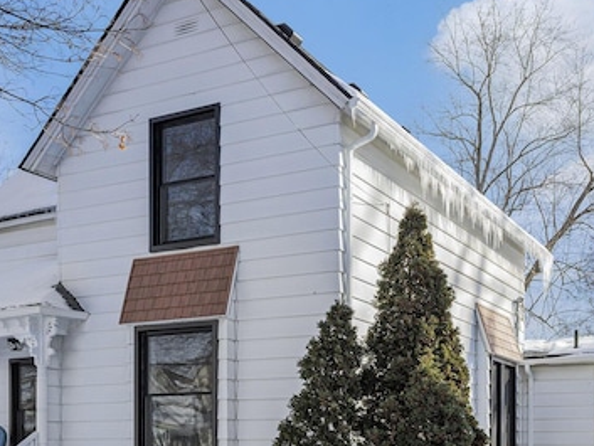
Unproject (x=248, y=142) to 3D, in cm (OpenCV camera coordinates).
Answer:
(-57, -94, 1072)

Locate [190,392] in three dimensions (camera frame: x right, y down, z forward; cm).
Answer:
(-123, 198, 1063)

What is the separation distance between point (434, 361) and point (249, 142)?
11.1 feet

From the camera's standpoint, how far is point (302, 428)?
8753 mm

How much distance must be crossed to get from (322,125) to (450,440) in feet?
12.1

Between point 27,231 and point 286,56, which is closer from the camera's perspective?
point 286,56

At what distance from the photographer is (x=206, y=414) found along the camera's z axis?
1054 cm

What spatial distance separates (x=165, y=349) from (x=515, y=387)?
23.9ft

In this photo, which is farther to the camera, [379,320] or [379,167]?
[379,167]

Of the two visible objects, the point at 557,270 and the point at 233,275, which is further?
the point at 557,270

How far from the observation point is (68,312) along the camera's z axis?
37.2 feet

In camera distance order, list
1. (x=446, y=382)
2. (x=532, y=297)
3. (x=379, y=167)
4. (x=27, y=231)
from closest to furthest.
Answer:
(x=446, y=382), (x=379, y=167), (x=27, y=231), (x=532, y=297)

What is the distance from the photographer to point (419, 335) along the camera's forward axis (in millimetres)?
9177

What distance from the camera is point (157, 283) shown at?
11.0m

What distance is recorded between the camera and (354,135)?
411 inches

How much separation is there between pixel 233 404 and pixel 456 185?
4699mm

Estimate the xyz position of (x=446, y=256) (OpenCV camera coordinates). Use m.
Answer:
(2.14, 0.48, 13.16)

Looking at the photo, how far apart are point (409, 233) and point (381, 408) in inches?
74.7

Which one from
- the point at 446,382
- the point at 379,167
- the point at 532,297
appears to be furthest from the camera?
the point at 532,297

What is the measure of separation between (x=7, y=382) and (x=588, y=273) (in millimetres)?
20730

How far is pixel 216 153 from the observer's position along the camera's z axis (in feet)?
36.1

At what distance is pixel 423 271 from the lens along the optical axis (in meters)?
9.46

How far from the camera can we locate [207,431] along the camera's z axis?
10477 mm
